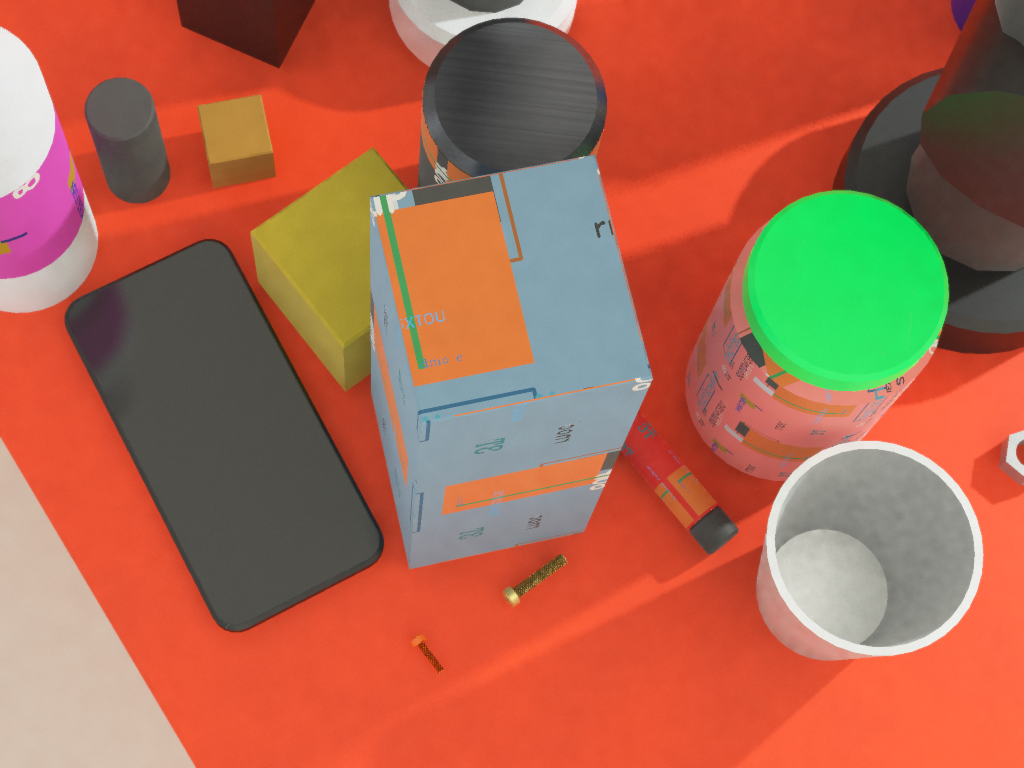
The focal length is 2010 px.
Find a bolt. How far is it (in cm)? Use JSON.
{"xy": [533, 580], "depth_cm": 78.0}
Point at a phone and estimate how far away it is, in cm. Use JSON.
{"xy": [224, 435], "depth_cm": 78.7}
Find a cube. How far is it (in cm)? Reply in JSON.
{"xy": [237, 141], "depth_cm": 80.4}
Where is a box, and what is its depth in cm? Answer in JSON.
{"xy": [500, 356], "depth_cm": 59.3}
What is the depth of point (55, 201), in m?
0.732
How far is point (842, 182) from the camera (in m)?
0.815
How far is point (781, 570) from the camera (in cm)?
79.0
